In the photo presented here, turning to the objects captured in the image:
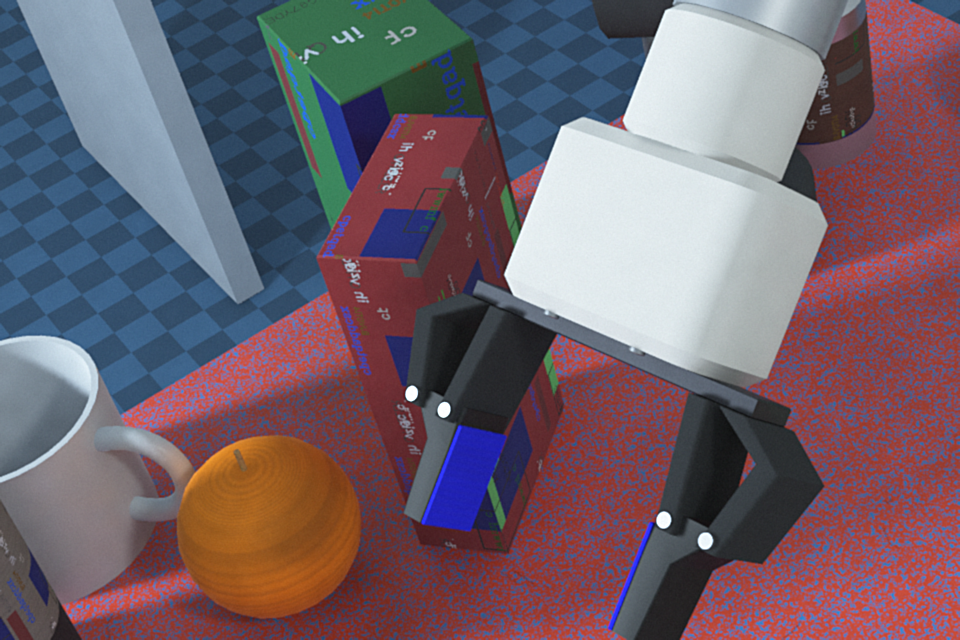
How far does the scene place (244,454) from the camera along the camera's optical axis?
0.71m

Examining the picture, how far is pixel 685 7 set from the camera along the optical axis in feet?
1.73

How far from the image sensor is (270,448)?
0.71 meters

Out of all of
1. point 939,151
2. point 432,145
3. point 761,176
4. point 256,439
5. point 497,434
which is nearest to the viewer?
point 761,176

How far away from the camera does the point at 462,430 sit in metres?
0.56

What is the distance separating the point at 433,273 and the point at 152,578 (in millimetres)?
216

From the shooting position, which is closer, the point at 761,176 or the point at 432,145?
the point at 761,176

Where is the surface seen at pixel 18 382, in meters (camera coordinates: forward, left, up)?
(0.798, 0.205, -0.028)

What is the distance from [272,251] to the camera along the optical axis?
2.36 m

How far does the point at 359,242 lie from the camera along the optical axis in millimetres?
643

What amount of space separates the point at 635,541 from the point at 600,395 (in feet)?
0.29

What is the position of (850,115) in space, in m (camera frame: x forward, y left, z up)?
(0.855, -0.177, 0.097)

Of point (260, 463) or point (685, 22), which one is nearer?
point (685, 22)

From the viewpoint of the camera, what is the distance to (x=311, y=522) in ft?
2.29

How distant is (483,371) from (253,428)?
282 mm

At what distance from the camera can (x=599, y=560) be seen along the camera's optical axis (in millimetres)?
721

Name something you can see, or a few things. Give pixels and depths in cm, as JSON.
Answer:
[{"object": "box", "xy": [413, 259], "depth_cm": 63.0}]

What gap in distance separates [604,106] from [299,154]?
431 millimetres
